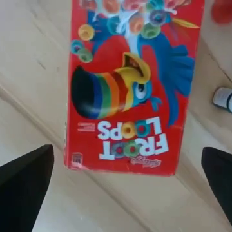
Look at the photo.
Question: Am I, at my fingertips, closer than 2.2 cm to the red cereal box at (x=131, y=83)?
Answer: no

